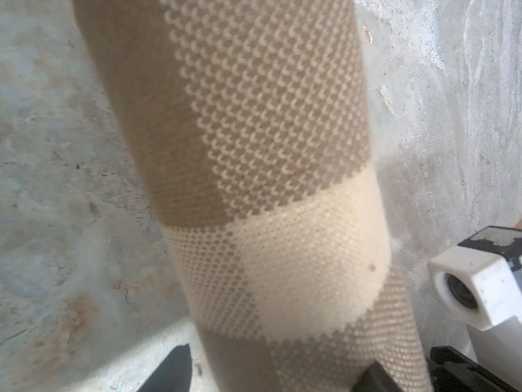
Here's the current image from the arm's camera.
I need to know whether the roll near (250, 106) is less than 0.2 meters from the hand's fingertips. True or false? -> true
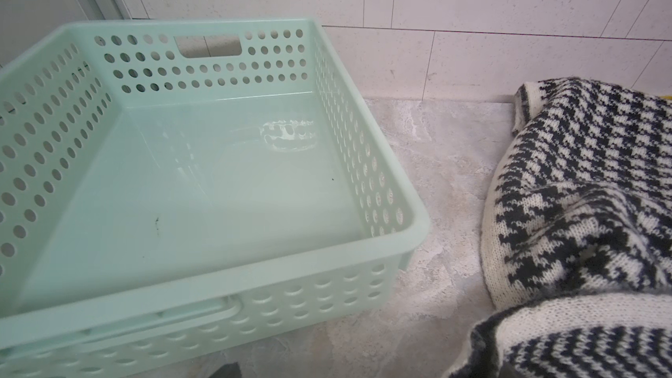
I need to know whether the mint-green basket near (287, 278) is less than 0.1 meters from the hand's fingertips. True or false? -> true
